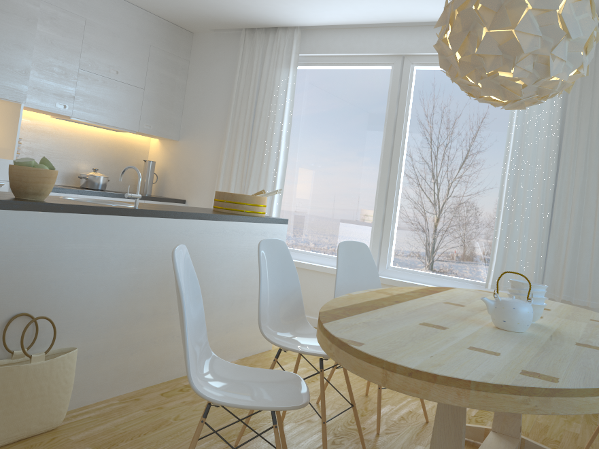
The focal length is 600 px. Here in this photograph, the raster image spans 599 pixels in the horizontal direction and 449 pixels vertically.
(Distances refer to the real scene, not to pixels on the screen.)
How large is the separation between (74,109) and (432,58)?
307cm

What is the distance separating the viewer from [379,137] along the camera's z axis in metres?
5.28

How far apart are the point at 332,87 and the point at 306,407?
3.14m

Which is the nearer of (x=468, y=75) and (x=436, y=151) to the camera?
(x=468, y=75)

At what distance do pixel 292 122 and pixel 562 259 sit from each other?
2.65 m

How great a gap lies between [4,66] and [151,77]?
174 cm

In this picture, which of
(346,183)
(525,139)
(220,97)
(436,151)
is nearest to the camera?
(525,139)

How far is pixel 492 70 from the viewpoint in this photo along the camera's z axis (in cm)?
232

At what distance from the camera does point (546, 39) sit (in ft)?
7.20

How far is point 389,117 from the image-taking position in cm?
520

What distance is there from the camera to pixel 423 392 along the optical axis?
1.50 m

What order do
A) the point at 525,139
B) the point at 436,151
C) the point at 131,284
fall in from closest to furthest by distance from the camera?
the point at 131,284, the point at 525,139, the point at 436,151

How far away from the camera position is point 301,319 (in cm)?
300

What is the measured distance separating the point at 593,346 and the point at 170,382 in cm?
220

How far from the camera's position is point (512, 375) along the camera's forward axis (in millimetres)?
1579

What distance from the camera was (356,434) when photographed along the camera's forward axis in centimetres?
304

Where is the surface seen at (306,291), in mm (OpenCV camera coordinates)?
(66, 593, 5476)

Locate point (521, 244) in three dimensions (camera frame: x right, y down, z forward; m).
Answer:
(1.64, 0.15, 4.51)

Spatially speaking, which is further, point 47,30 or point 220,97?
point 220,97

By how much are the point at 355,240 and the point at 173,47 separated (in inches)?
105

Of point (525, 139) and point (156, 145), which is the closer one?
point (525, 139)

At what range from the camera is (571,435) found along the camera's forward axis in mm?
3475

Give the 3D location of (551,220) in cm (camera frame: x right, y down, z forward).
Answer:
(185, -3, 449)
